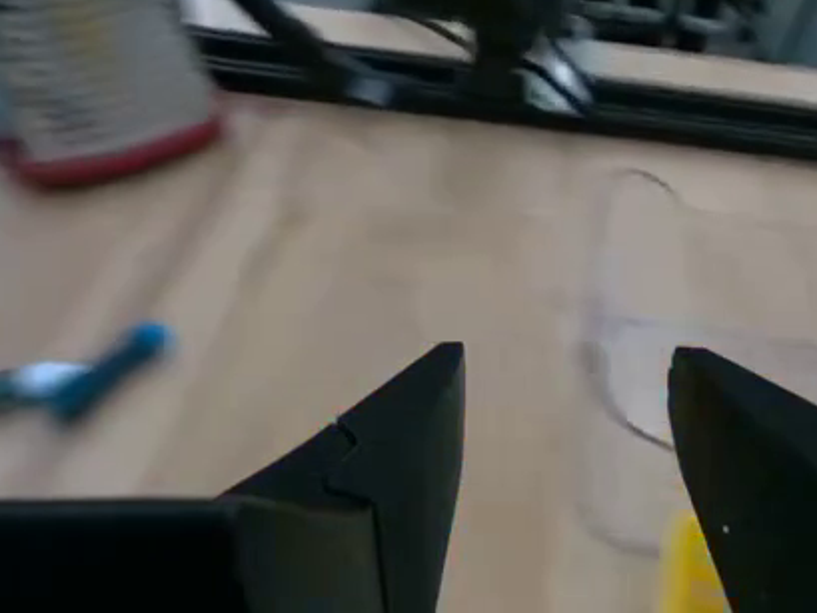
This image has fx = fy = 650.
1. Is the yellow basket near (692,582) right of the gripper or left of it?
right
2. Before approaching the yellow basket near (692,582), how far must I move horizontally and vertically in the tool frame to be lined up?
Right 6.2 centimeters and down 14.7 centimeters
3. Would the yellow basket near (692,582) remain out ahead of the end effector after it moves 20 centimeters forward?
No
